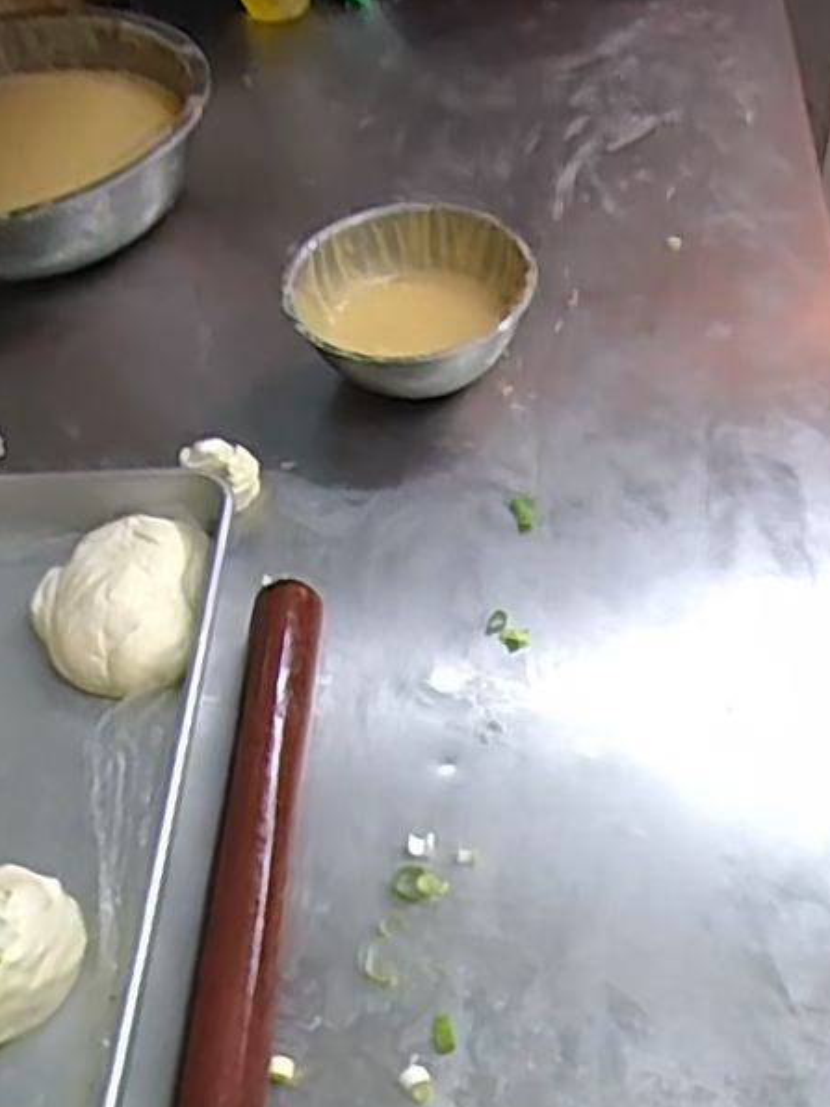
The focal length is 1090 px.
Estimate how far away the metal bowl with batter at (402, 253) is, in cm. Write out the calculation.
Edge pixels: (280, 291), (535, 291)
Actual size ≈ 17.5 cm
Size in the image = 535 − 280 = 255 px
Depth = focal length × actual size ÷ size in the image = 1090 × 17.5 ÷ 255 = 74.8 cm
